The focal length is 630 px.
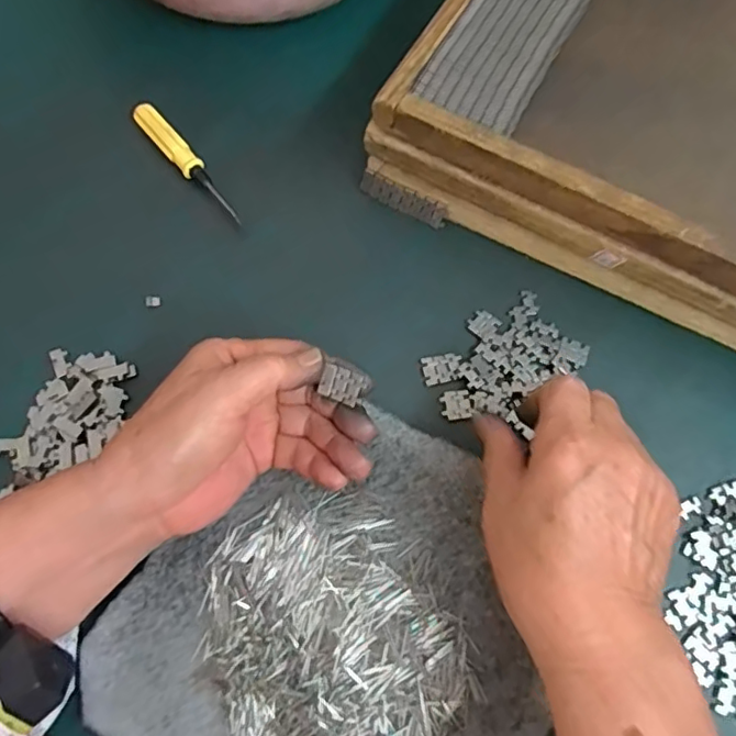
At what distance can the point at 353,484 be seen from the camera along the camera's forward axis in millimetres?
355

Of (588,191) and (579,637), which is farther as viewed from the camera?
(588,191)

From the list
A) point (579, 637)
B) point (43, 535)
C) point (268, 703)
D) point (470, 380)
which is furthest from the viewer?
point (470, 380)

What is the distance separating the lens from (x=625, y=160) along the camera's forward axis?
385 mm

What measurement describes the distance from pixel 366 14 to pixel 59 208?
286mm

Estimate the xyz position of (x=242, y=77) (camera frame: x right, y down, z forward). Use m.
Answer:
(-0.095, -0.220, 0.468)

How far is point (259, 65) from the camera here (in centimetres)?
47.6

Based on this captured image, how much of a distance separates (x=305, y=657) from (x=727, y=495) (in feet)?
0.817

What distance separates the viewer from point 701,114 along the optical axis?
40.0 centimetres

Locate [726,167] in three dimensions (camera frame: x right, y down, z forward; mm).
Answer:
(221, -124, 386)

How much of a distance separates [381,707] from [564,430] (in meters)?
0.161

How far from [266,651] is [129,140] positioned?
34.3 centimetres

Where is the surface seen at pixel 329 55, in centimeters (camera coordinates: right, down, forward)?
(-3.0, -24.4, 48.2)

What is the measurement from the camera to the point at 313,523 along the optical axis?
1.135ft

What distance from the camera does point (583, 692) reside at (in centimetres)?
24.4

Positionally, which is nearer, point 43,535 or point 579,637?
point 579,637

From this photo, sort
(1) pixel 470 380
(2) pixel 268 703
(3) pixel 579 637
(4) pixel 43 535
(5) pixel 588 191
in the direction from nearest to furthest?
(3) pixel 579 637 < (4) pixel 43 535 < (2) pixel 268 703 < (5) pixel 588 191 < (1) pixel 470 380

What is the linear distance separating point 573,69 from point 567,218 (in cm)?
11.2

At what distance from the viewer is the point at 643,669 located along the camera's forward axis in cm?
24.4

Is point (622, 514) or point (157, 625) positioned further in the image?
point (157, 625)

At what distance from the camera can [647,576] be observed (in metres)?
0.268

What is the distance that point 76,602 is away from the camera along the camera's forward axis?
0.297m

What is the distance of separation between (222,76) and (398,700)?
0.428 meters
